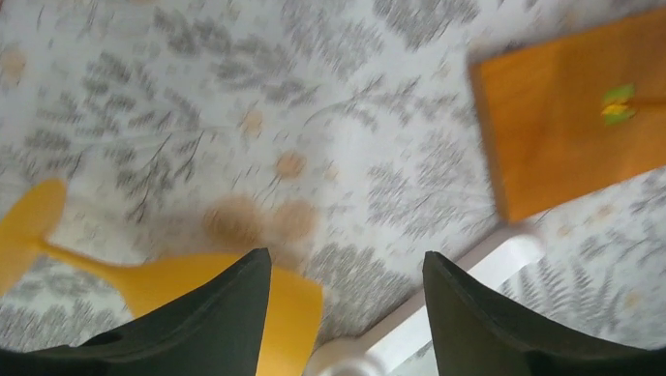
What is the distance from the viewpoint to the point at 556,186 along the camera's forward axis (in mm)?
306

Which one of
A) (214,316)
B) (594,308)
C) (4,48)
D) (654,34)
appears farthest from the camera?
(594,308)

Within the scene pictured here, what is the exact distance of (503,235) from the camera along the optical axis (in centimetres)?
31.0

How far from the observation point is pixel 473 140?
0.31 metres

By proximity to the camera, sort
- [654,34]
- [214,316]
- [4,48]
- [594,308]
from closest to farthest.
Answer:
1. [214,316]
2. [4,48]
3. [654,34]
4. [594,308]

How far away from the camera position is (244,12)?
269mm

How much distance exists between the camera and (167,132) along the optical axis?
273 mm

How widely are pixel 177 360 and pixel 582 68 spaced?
0.32 metres

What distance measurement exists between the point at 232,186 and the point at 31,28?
0.14 m

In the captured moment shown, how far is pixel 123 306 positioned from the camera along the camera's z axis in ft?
0.94

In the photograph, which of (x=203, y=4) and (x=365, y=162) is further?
(x=365, y=162)

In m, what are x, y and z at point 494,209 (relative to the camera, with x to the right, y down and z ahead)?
(0.128, 0.017, 0.323)

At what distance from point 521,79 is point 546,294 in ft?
0.61

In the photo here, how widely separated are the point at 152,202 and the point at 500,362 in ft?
0.84

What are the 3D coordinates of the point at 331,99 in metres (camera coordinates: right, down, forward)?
(0.000, -0.060, 0.287)

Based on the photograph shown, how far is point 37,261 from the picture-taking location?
0.27 metres

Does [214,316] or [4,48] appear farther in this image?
[4,48]

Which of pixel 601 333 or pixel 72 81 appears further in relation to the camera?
pixel 601 333

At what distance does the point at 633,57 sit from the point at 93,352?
0.37 meters

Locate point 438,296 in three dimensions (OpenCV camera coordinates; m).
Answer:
(0.033, 0.034, 0.126)

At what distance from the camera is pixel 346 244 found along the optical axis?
1.007 ft

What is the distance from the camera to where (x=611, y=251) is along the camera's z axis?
1.151ft

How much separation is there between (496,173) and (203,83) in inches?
8.41
